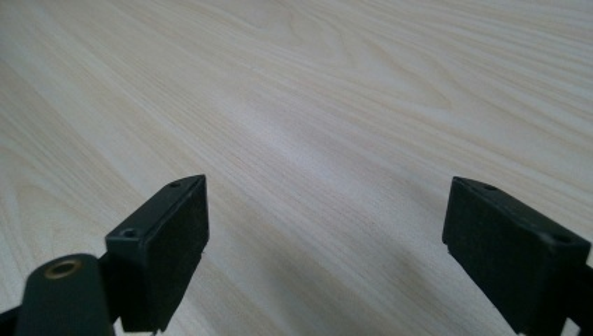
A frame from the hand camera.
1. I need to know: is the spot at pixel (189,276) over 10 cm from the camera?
no
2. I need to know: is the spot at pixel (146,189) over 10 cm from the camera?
yes
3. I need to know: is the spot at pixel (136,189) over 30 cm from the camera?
no
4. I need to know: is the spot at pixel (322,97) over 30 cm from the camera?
no
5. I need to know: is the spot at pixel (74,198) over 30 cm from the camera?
no
